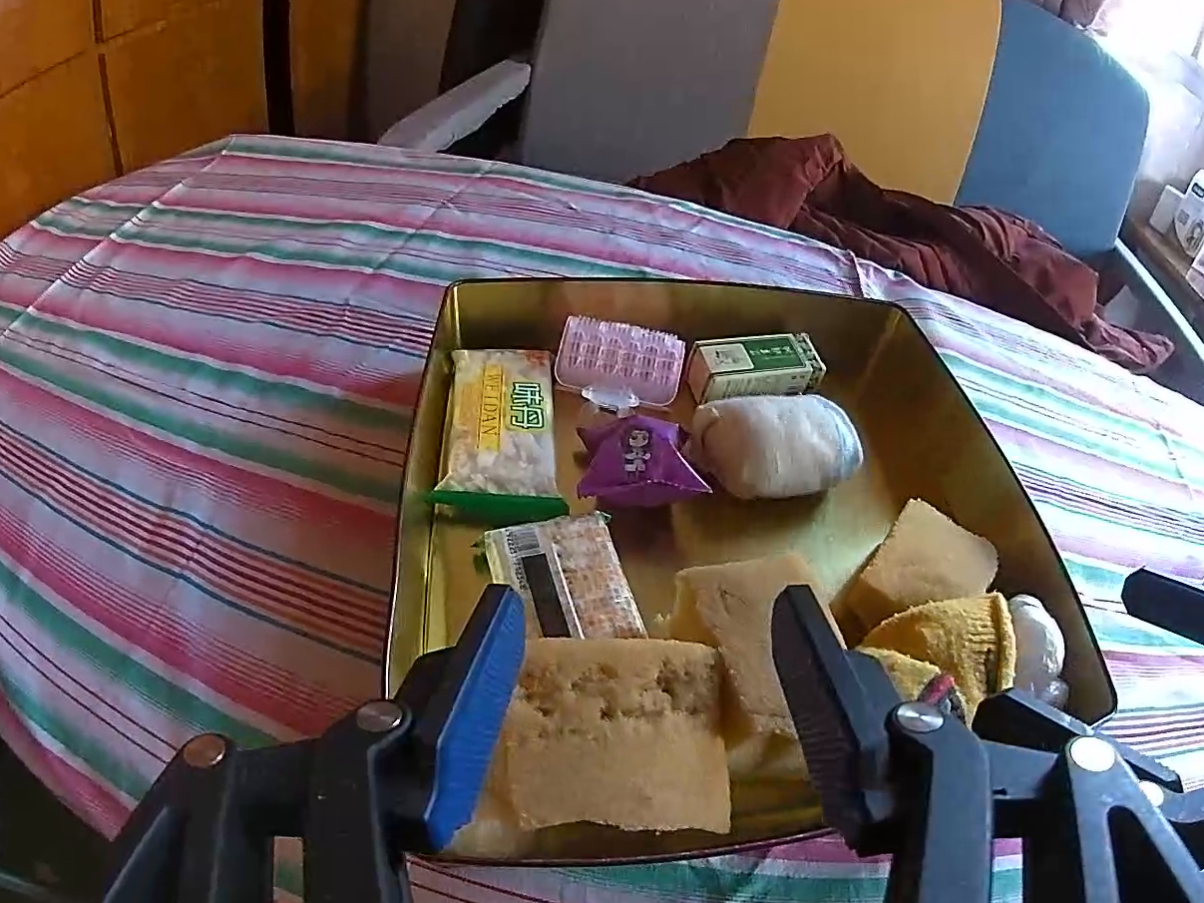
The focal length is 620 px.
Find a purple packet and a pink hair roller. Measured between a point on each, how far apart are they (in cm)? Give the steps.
Purple packet: at (641, 459), depth ~ 26.7 cm
Pink hair roller: at (623, 354), depth ~ 31.6 cm
Gap in the image plane ~ 5.3 cm
Depth gap = 31.6 - 26.7 = 4.9 cm
Straight-line distance = sqrt(gap in the image plane**2 + depth gap**2) = sqrt(5.3**2 + 4.9**2) = 7.2 cm
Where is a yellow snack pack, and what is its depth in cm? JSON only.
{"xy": [502, 432], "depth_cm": 28.0}
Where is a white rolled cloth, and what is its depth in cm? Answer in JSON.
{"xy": [776, 444], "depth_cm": 27.6}
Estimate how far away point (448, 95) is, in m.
0.733
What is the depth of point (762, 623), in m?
0.194
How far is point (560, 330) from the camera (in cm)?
34.1
